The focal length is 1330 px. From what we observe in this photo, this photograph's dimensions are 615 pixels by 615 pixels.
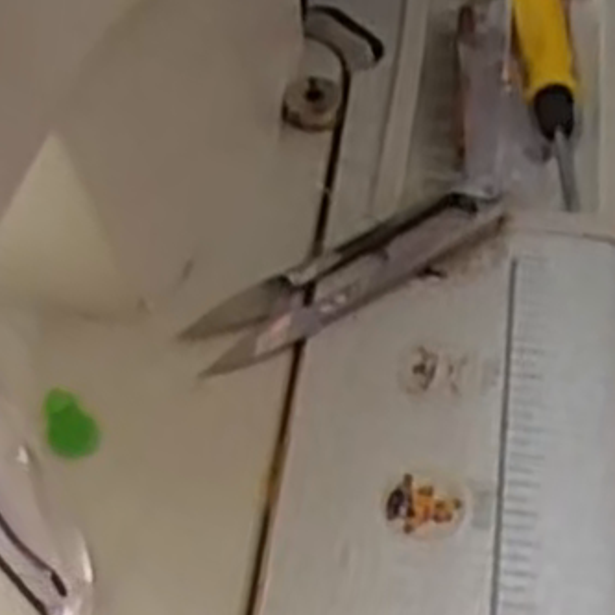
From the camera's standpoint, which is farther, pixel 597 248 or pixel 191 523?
pixel 597 248

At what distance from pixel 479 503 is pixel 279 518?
0.058 meters

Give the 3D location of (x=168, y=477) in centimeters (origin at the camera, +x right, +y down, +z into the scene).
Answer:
(-4.1, 5.1, 39.8)

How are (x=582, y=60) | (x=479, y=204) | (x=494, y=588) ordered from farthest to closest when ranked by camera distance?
(x=582, y=60) → (x=479, y=204) → (x=494, y=588)

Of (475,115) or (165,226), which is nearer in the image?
(165,226)

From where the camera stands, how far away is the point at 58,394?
41.5 cm

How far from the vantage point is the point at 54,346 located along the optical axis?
0.431 metres

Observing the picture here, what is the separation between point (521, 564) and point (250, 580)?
3.02 inches

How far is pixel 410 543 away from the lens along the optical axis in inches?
14.78

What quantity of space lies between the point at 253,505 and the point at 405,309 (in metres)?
0.085

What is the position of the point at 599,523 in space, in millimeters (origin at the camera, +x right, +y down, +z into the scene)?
(85, 63, 382)

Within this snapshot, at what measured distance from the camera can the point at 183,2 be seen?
389 millimetres

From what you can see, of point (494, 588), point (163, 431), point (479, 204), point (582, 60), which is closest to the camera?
point (494, 588)

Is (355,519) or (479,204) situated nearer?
(355,519)

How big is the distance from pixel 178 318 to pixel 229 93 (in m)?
0.074

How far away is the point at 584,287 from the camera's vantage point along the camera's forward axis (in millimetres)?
439

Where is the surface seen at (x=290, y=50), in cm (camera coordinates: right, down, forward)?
(-0.6, -9.6, 51.3)

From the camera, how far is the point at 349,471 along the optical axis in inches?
15.44

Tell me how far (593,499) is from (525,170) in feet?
0.469

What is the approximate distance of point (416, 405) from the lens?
40.9 centimetres

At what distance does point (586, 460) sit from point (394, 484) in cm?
5.9

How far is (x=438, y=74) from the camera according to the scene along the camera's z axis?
1.734 feet

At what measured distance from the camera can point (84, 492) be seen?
15.42 inches
